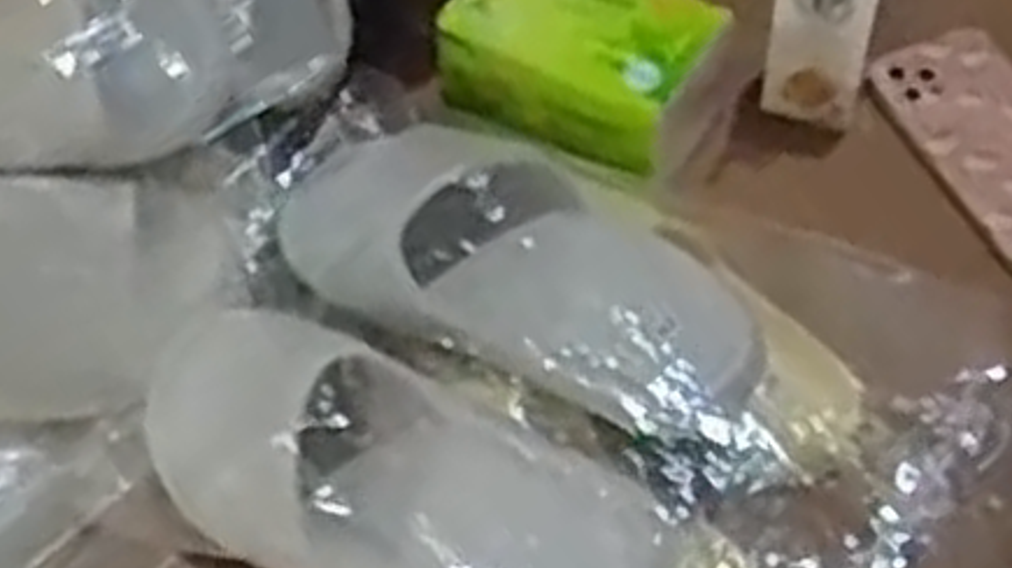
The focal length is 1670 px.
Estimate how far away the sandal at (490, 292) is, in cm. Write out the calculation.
Edges: (287, 190), (758, 381)
True size ≈ 24.0 cm
Size in pixels = √((758 − 287)² + (381 − 190)²) = 508 px
Distance = focal length × true size / size in pixels = 1670 × 24.0 / 508 = 78.9 cm
